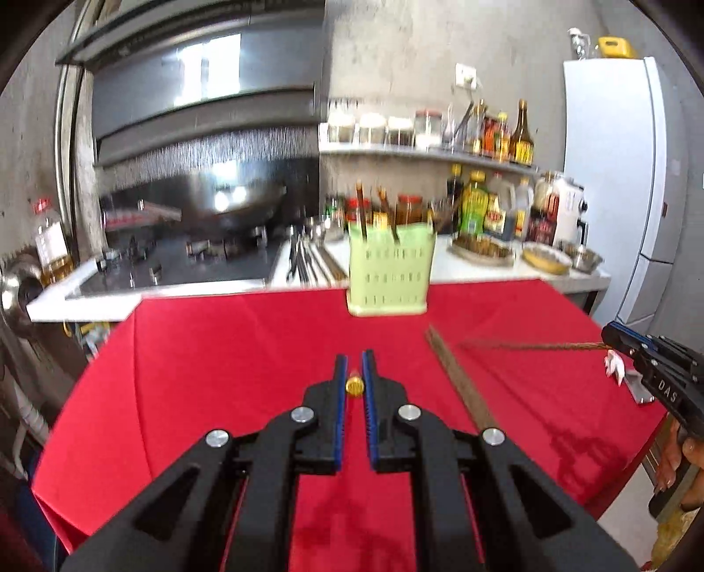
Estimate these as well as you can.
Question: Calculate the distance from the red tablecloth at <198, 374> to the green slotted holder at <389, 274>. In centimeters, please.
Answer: My estimate is 32.6 cm.

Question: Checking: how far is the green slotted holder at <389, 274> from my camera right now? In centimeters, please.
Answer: Approximately 43.1 cm.

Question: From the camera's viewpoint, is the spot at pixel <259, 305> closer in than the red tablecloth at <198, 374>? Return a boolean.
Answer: False

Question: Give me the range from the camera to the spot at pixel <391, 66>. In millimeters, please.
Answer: Roughly 655 mm.

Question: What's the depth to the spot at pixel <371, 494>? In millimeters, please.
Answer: I'd say 200 mm.

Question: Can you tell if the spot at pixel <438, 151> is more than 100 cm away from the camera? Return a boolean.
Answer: False

